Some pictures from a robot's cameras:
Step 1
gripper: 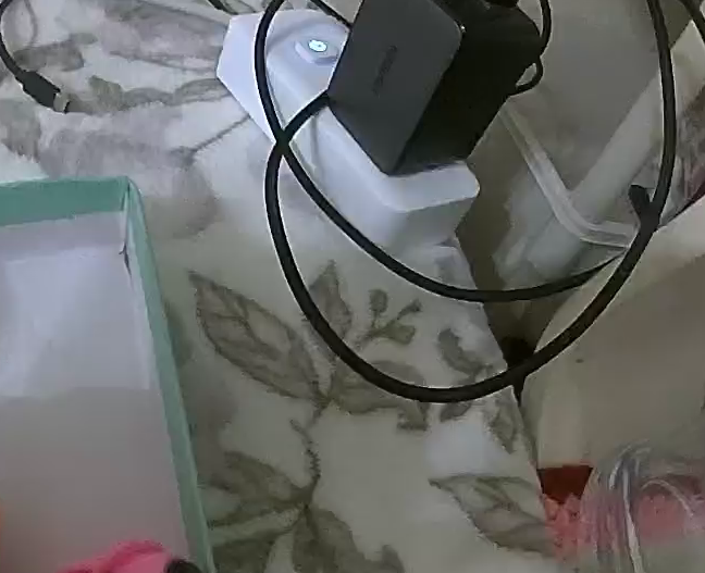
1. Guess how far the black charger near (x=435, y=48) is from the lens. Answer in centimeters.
18.9 centimeters
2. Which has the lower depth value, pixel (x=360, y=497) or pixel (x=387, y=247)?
Pixel (x=360, y=497)
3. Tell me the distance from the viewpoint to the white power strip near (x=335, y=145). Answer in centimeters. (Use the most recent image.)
23.5 centimeters
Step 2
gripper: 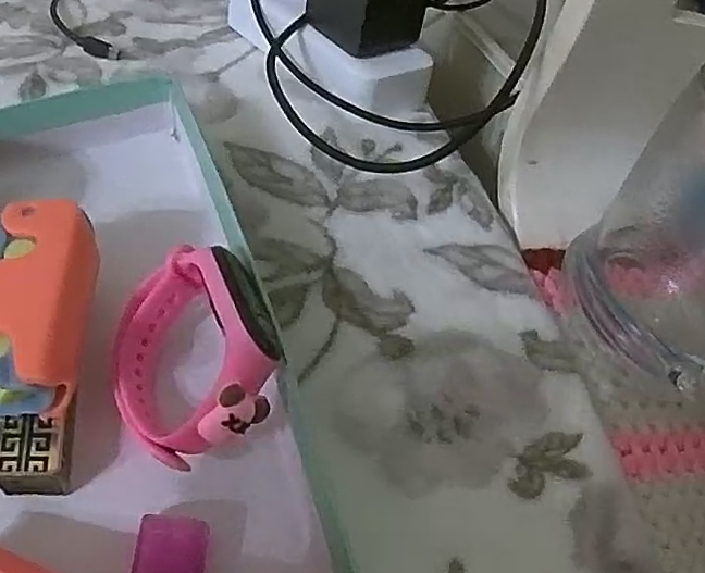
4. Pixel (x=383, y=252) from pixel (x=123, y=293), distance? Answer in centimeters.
9.9 centimeters
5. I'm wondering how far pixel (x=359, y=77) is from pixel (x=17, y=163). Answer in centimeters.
15.4 centimeters
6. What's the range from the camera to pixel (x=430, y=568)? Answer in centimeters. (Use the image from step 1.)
17.9 centimeters
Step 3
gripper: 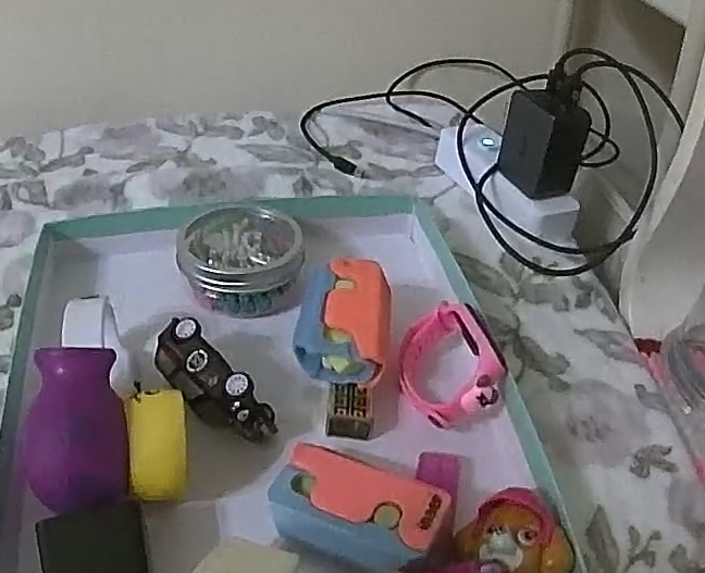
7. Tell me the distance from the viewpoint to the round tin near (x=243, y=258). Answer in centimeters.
35.7 centimeters
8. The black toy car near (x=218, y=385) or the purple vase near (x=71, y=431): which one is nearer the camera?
The purple vase
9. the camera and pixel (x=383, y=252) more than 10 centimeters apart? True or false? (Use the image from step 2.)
True
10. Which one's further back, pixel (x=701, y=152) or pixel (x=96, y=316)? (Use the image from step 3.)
Pixel (x=701, y=152)
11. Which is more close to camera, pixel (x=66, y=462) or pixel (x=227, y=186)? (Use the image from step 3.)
Pixel (x=66, y=462)
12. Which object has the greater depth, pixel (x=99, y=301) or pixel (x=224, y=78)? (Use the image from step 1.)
Pixel (x=224, y=78)
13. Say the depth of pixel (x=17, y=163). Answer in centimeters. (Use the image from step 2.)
26.1 centimeters
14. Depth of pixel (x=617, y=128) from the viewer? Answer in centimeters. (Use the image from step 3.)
67.9 centimeters
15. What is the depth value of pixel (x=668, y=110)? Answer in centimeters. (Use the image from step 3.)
42.9 centimeters
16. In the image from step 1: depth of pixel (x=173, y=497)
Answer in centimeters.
16.1 centimeters
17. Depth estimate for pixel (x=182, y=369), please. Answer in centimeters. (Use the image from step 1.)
19.0 centimeters
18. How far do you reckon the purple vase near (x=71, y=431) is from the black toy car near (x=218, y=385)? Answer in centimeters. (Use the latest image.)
7.2 centimeters
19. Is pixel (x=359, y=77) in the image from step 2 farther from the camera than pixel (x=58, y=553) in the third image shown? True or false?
True
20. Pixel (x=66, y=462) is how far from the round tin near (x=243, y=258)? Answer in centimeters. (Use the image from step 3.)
16.2 centimeters
